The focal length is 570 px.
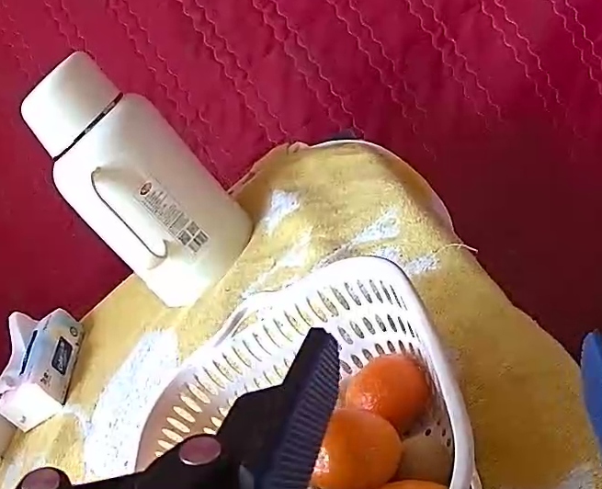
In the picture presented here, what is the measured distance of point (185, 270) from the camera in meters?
0.525

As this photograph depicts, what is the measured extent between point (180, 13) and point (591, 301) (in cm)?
89.0

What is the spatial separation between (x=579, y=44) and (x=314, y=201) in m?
0.608

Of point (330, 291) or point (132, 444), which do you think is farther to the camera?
point (132, 444)

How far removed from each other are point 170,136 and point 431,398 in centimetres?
36.7

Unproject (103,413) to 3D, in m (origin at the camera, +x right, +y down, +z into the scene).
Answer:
(-0.190, 0.154, 0.488)

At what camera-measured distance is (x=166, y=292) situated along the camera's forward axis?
1.786 ft

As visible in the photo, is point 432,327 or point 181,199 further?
point 181,199

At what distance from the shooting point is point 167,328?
0.524m

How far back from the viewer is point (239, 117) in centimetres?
91.6

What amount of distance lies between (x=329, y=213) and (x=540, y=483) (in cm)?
31.4

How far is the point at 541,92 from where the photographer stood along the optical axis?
0.840 metres

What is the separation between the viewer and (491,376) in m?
0.257

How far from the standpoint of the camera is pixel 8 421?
0.624 metres

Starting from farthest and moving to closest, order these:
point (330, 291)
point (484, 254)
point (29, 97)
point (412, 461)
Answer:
point (484, 254) > point (29, 97) > point (330, 291) > point (412, 461)

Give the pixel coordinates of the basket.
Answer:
(389,297)

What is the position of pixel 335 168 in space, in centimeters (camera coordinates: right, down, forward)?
(3.4, -7.4, 55.0)

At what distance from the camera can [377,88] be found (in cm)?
87.8
